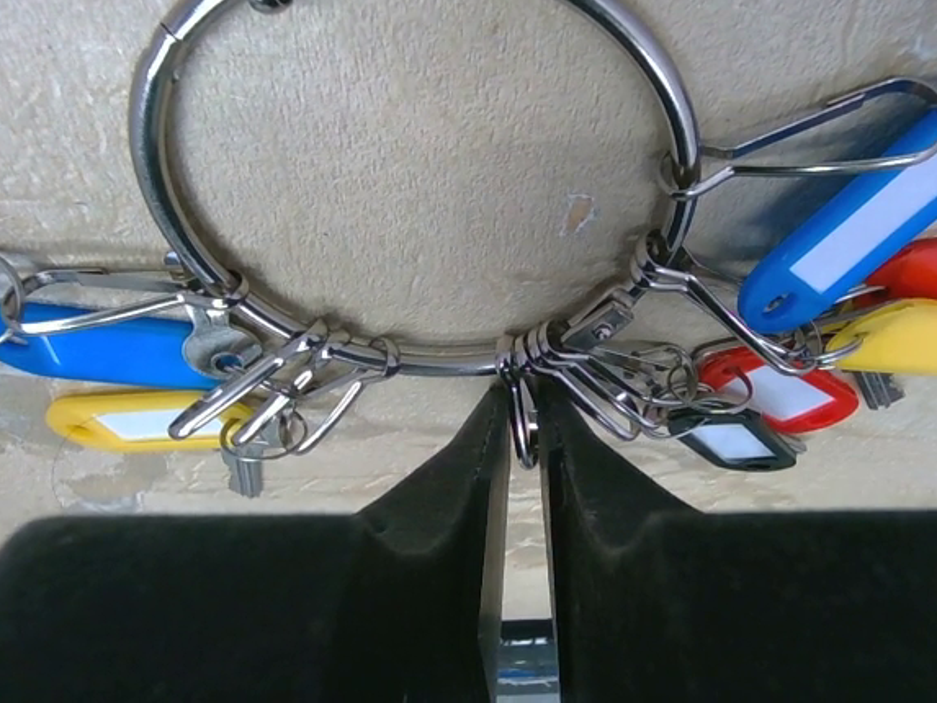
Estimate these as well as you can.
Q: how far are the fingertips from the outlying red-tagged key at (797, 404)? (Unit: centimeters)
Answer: I'd put it at 6.6 cm.
